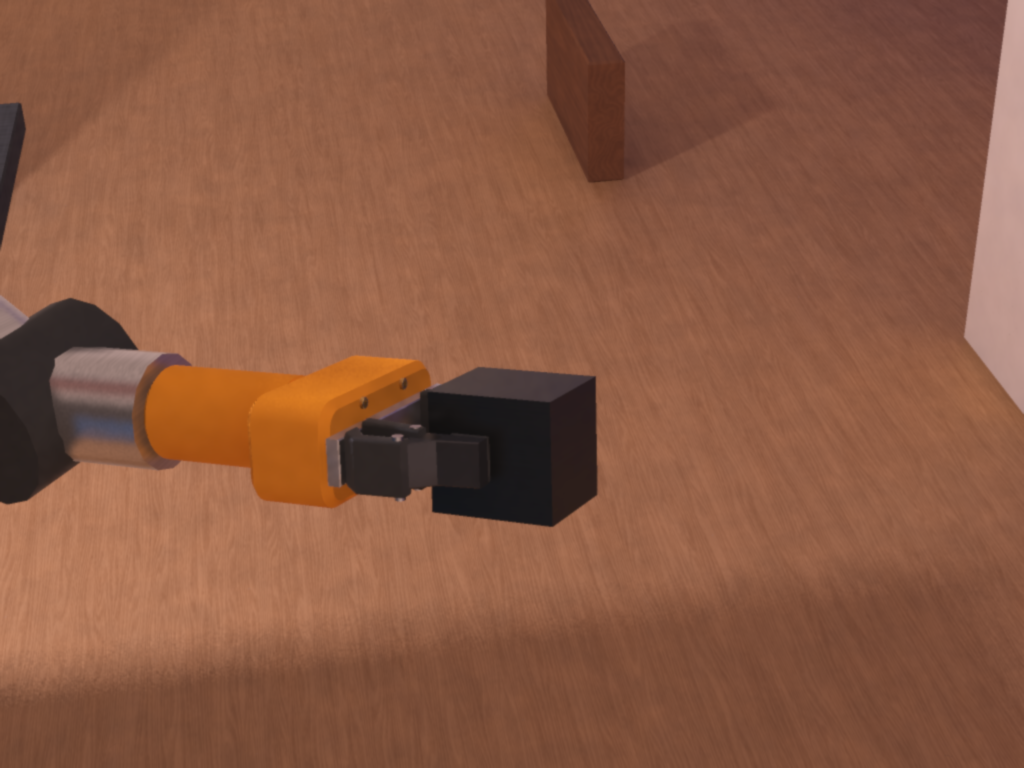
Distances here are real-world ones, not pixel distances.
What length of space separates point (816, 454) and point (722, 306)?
43.0cm

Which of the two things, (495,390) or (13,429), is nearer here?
(495,390)

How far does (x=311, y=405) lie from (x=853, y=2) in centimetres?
345.6

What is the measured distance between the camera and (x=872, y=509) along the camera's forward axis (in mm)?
2237

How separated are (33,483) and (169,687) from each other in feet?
4.18

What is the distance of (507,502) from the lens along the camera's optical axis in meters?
0.67

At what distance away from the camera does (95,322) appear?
779 millimetres

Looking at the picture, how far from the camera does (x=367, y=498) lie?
2.29 meters

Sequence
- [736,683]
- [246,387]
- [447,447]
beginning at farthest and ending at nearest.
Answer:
[736,683], [246,387], [447,447]

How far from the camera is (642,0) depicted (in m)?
3.95

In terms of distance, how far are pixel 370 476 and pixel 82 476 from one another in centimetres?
177.2

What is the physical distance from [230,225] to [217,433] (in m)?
2.33

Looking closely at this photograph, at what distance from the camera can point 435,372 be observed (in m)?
2.56

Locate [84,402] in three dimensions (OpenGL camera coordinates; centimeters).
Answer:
(-18.3, -0.8, -73.9)

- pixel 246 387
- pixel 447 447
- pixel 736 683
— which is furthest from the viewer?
pixel 736 683

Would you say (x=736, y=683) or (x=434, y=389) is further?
(x=736, y=683)

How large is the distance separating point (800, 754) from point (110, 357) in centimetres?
127.8

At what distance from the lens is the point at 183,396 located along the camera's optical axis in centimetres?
72.6

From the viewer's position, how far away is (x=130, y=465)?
0.75 m

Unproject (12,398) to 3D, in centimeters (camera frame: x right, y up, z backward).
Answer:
(-21.2, -0.6, -73.3)

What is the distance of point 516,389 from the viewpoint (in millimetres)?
670

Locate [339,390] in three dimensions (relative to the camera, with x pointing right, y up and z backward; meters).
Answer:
(-0.069, -0.003, -0.688)
